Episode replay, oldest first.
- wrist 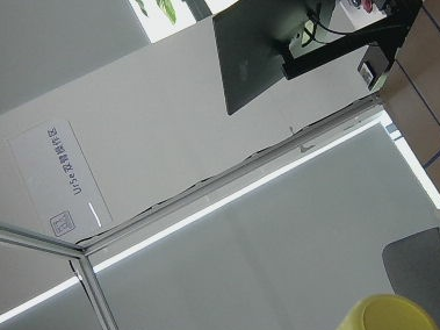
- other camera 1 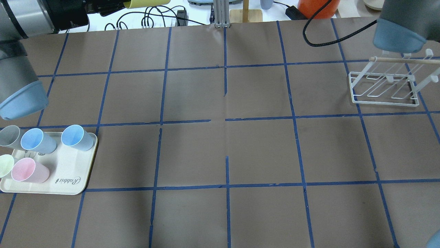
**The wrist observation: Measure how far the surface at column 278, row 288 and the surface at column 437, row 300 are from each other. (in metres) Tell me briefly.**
Estimated: 0.79 m.

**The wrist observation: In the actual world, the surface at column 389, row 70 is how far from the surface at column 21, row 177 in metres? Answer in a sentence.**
That's roughly 2.02 m.

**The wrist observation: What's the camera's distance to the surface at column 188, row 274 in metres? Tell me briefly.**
Somewhere near 2.64 m.

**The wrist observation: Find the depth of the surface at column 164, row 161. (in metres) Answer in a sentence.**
That's 2.77 m.

